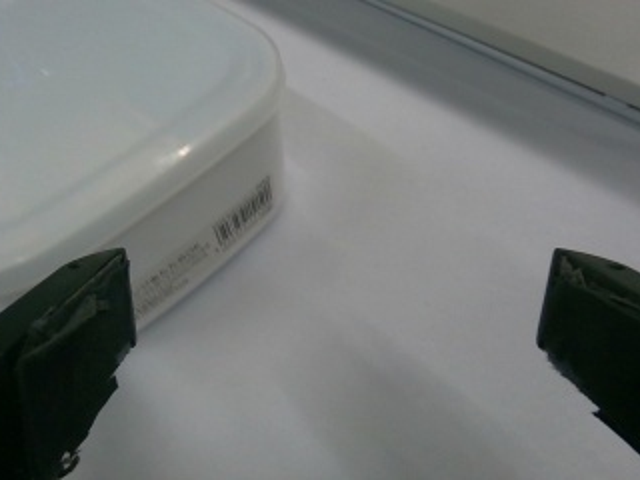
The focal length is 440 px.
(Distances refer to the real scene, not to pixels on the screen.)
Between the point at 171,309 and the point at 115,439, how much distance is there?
0.04m

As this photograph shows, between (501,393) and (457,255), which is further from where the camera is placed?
(457,255)

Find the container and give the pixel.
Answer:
(75, 131)

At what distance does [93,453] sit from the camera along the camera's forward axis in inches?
5.05

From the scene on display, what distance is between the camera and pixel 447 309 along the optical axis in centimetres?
15.2

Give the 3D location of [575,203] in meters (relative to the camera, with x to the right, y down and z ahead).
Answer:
(0.100, -0.014, 0.175)

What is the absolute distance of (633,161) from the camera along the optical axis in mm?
185

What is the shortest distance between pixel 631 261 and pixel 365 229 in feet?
0.31

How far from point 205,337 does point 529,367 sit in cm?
10.6

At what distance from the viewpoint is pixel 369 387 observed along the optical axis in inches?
5.44

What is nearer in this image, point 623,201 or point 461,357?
point 461,357

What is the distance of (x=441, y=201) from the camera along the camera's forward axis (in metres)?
0.18

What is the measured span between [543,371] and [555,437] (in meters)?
0.02

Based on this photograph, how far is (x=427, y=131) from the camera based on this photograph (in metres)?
0.20

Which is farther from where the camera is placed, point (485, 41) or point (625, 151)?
point (485, 41)

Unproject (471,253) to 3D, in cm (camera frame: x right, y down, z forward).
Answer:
(5.6, 0.5, 16.4)

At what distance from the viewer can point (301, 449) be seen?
12.9 centimetres

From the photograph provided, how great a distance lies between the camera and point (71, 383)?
2.54 inches
